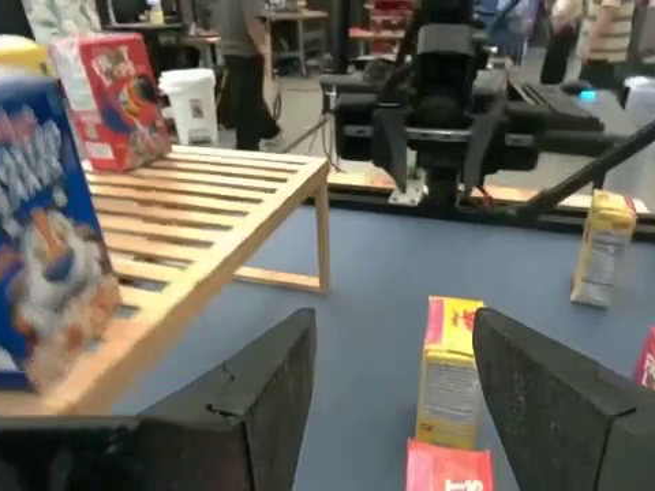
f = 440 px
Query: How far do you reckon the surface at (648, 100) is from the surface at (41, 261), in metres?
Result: 1.716 m
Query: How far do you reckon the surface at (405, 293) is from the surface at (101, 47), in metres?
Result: 0.409 m
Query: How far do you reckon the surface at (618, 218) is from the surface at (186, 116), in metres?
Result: 3.828 m
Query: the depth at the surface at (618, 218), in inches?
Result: 17.6 in
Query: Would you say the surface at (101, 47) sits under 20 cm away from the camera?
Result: No
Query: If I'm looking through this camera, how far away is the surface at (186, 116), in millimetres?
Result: 3811 mm
